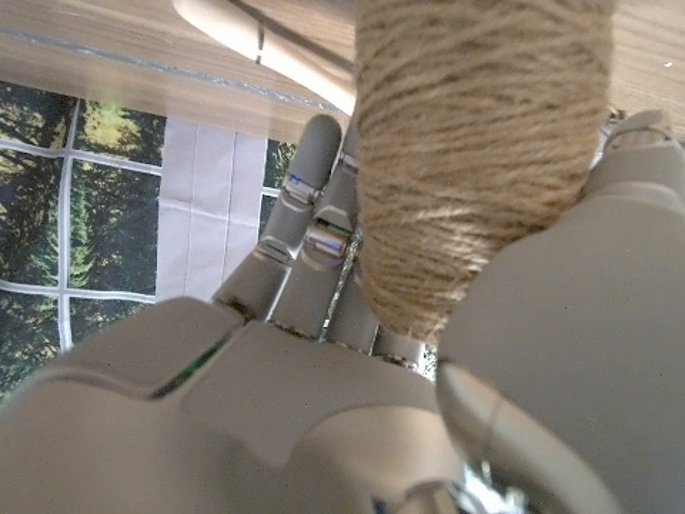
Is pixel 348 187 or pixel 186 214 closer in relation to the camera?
pixel 348 187

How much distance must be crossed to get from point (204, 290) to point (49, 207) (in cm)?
24.3

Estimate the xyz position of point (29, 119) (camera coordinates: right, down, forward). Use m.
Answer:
(-0.452, -0.185, 0.536)

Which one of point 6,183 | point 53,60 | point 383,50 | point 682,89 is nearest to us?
point 383,50

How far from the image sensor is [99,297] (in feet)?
1.883

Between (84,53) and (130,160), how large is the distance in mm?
261

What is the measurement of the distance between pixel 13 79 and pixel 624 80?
27.43 inches

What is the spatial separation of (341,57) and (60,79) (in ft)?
1.355

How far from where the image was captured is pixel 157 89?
37.8cm

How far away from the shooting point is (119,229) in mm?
558

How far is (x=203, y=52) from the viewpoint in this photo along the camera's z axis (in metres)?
0.243

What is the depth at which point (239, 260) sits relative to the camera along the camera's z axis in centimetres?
57.9

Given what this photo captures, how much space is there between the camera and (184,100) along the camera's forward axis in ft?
1.331

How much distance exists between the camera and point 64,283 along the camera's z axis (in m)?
0.564

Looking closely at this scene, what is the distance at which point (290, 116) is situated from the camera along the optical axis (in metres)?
0.370

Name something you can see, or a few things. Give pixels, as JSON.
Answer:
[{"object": "thread ball", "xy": [470, 143]}]

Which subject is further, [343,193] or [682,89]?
[682,89]

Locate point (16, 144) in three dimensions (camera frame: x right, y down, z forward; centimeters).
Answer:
(-47.3, -15.1, 54.0)
